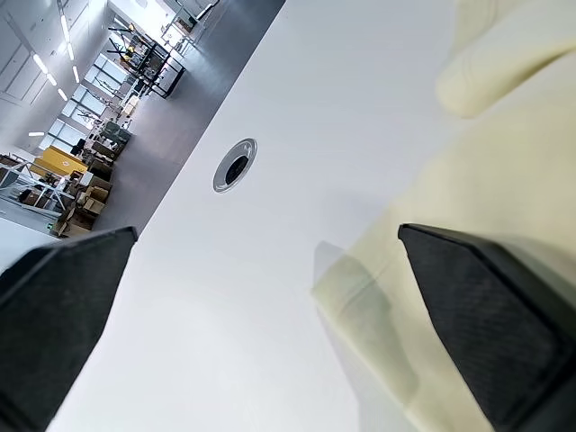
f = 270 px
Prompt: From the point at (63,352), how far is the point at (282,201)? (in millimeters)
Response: 156

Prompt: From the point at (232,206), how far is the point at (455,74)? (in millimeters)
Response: 194

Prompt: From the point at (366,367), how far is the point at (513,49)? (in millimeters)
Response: 149

